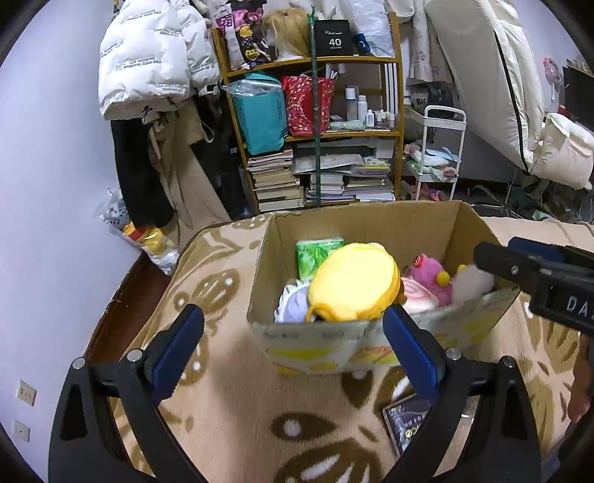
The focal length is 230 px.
Camera-to-pale lilac plush seen at (x=293, y=306) range?
A. 31 cm
B. 22 cm
C. 15 cm
D. 44 cm
Answer: B
please estimate depth for the green pack seen at (x=315, y=252)
A. 25 cm
B. 54 cm
Answer: A
Of the two, the crowded shelf seen at (x=315, y=129) and the open cardboard box seen at (x=371, y=227), which one is farther back?
A. the open cardboard box
B. the crowded shelf
Answer: B
Estimate the camera's range to point (x=331, y=377).
A. 29 cm
B. 20 cm
Answer: B
